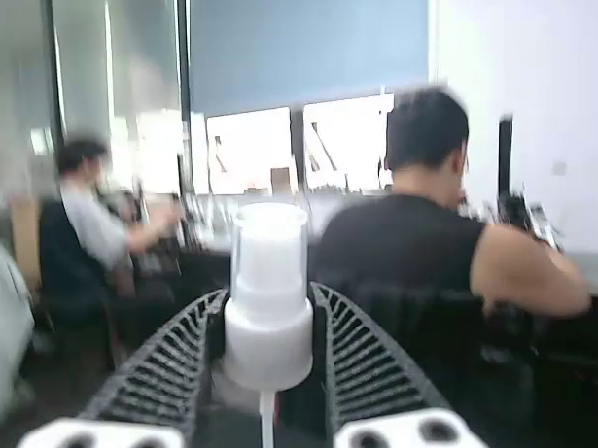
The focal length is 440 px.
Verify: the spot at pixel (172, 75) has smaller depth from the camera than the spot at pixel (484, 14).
No.

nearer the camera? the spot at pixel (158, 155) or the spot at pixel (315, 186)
The spot at pixel (315, 186).

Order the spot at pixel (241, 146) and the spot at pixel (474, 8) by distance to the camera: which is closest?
The spot at pixel (474, 8).

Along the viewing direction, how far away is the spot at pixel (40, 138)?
2.17 metres.

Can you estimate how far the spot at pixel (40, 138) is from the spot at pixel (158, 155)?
0.58 metres.

